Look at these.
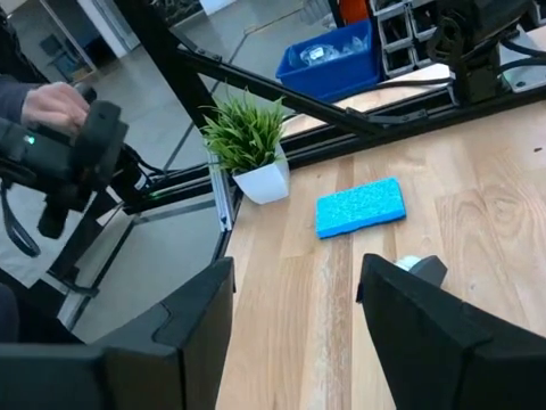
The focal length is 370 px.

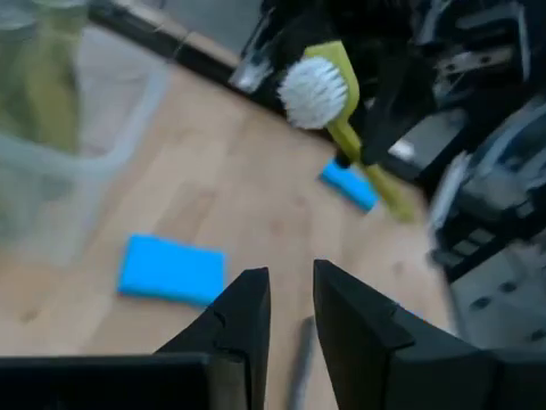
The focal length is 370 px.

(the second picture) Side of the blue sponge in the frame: left.
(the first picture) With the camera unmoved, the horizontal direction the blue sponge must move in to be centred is left.
